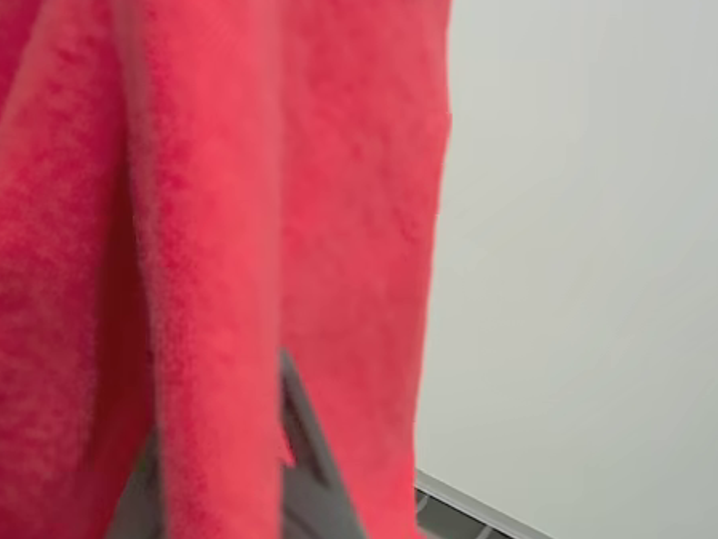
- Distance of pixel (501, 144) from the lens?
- 0.588 m
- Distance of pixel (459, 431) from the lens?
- 0.691 m
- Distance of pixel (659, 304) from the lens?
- 0.584 m
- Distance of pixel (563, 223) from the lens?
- 0.590 m
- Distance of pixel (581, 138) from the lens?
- 0.565 m
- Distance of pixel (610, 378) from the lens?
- 0.619 m
